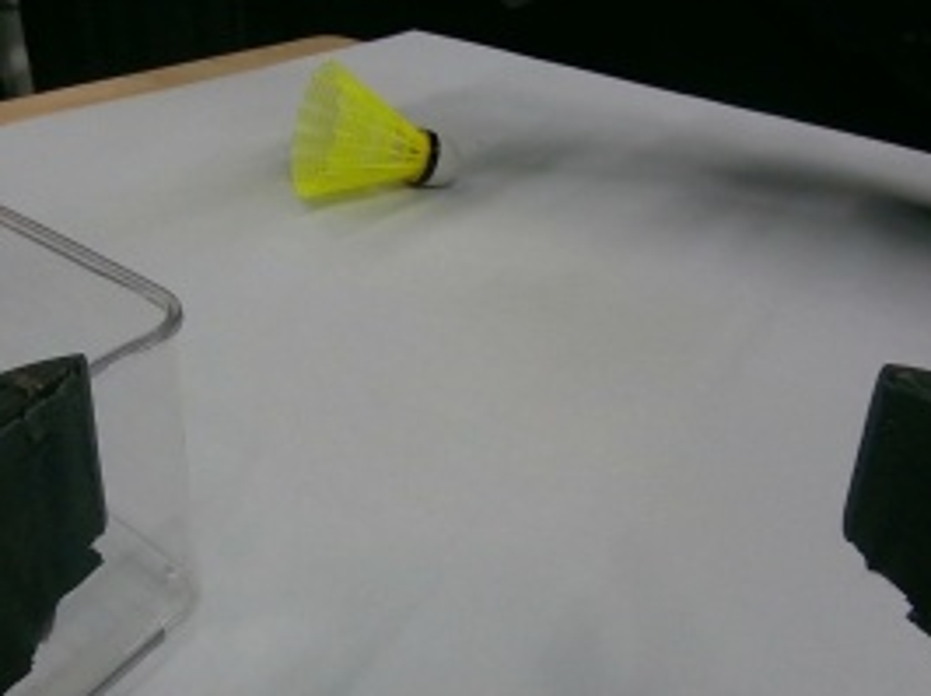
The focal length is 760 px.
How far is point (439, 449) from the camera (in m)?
0.230
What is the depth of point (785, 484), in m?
0.231
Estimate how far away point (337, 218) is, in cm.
35.5
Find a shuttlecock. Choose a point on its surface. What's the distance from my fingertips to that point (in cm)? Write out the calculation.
Where the fingertips would meet: at (467, 411), depth ≈ 11.4 cm
Shuttlecock: at (362, 148), depth ≈ 35.8 cm
Ahead = object depth − fingertip depth = 35.8 − 11.4 = 24.4 cm
Right of the fingertips ≈ -2.9 cm
Down from the fingertips ≈ -10.8 cm
Distance = √(ahead² + right² + down²) = √(24.4² + (-2.9)² + (-10.8)²) = 26.8 cm
